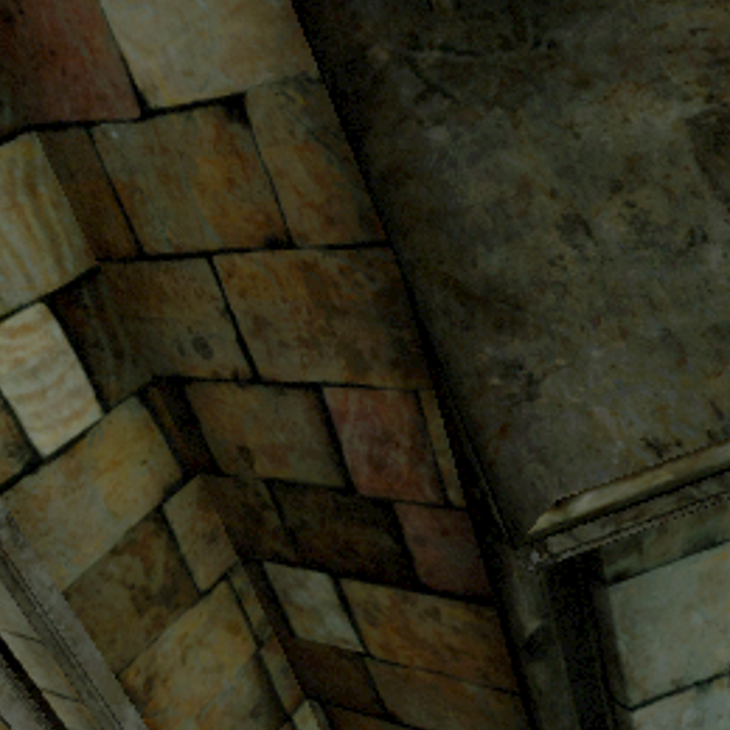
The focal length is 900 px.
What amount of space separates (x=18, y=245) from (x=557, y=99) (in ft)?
6.50

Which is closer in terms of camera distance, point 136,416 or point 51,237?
point 51,237

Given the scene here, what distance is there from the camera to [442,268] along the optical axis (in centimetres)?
166

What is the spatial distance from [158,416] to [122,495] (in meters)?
0.34

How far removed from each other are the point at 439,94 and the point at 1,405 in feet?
6.26

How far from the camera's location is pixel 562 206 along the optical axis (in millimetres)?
1684

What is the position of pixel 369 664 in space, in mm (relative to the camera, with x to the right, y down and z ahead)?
(21, 1299, 3728)

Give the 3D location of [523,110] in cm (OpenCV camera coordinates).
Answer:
(31, -46, 178)

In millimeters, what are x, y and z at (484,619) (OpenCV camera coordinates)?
(438, 935, 3146)

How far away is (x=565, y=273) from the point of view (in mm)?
1624

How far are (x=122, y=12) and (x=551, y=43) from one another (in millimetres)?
1368

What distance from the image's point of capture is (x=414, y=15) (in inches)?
75.0

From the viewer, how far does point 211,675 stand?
12.2 ft

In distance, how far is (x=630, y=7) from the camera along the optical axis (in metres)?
1.87

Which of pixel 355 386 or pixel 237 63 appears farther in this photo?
pixel 355 386

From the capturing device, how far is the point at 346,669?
3.85 meters

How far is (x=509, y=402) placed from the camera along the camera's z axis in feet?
5.02

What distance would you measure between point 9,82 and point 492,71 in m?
1.88

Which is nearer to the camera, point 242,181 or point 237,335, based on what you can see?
point 242,181

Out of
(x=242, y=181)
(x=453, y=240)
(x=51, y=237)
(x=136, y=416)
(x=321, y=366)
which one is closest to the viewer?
(x=453, y=240)

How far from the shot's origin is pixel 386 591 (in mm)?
3390

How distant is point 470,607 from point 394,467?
623 mm

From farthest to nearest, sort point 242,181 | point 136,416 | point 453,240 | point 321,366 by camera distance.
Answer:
point 136,416 > point 321,366 > point 242,181 > point 453,240
